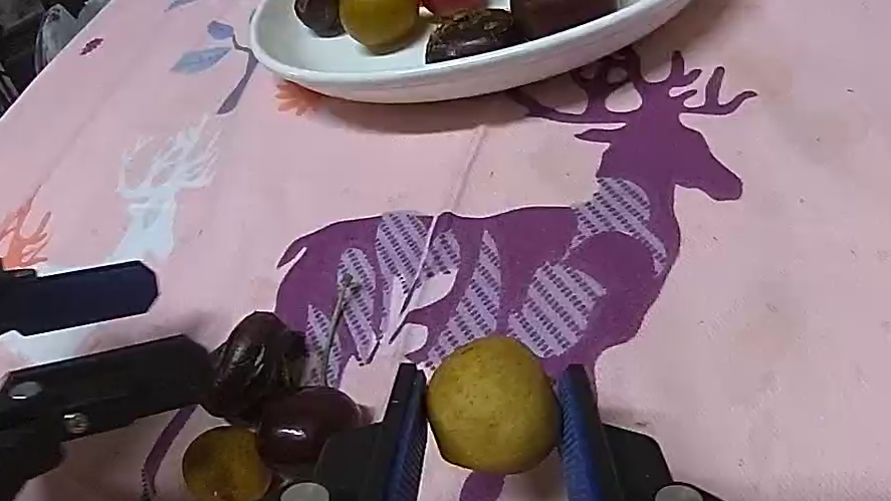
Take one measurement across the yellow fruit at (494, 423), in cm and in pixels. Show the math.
Actual span ≈ 2.7 cm
Edges: (481, 338), (503, 475)
Apparent span = sqrt((503 - 481)^2 + (475 - 338)^2) = 139 px
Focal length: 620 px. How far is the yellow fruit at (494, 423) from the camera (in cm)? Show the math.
Depth = focal length * actual span / apparent span = 620 * 2.7 / 139 = 12.0 cm
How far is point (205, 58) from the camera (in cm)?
36.8
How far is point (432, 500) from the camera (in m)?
0.149
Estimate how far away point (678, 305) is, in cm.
16.5
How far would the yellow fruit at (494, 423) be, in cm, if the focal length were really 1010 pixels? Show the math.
Depth = focal length * actual span / apparent span = 1010 * 2.7 / 139 = 19.6 cm
